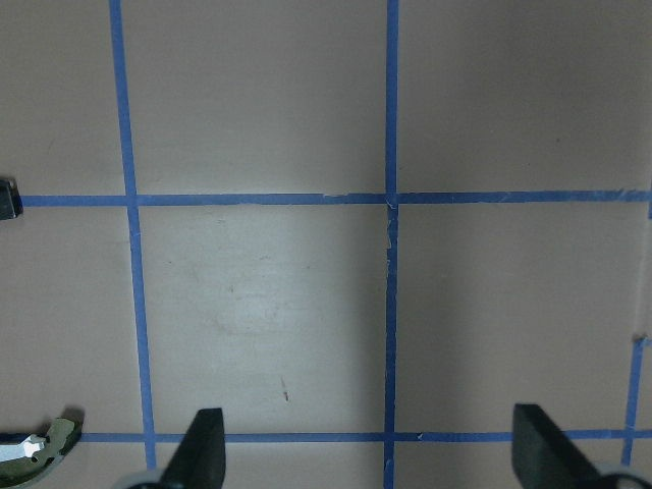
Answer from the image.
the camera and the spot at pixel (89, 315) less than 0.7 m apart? yep
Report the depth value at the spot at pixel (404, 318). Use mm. 454 mm from the camera.
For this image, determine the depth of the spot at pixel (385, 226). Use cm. Approximately 43.9 cm.
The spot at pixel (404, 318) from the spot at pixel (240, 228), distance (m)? Around 0.178 m, point to point.
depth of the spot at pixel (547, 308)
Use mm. 451 mm, roughly.
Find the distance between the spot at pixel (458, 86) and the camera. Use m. 0.418 m from the camera.
